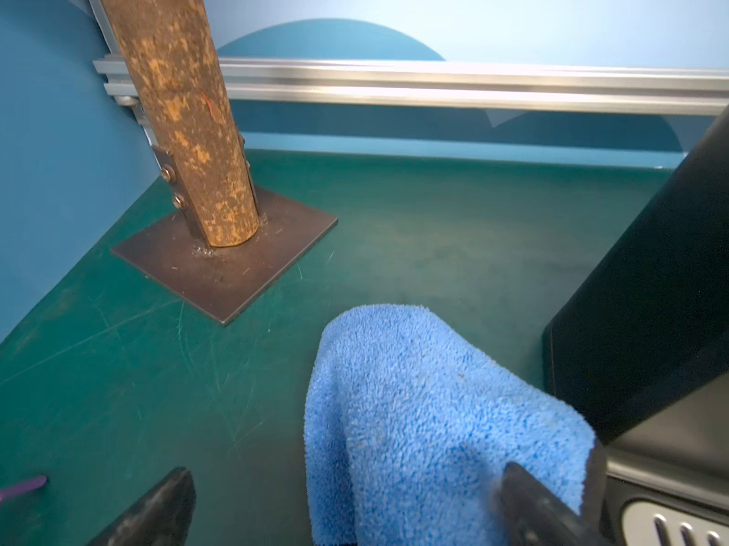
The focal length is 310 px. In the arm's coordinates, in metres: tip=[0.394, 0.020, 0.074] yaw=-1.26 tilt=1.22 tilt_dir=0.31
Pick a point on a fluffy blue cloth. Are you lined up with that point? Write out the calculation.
Fluffy blue cloth: at (424, 402)
Where the gripper would land if it went straight down: (348, 498)
Error right in the picture ≈ 0.025 m
Error up in the picture ≈ 0.012 m
Picture right, in the arm's axes = (cos(yaw), sin(yaw)) = (cos(-1.26), sin(-1.26)) = (0.306, -0.952)
Picture up, in the arm's axes = (-sin(yaw), cos(yaw)) = (0.952, 0.306)
Move = error right · picture right + error up · picture up = 0.025 · (0.306, -0.952) + 0.012 · (0.952, 0.306) = (0.019, -0.020) m
Target = tip + move = (0.394, 0.020) + (0.019, -0.020) = (0.413, 0.000) m
Length of the move = √(0.019² + (-0.020)²) = 0.028 m
Lined up (within 0.02 m)? 0.028 ≥ 0.02, so no
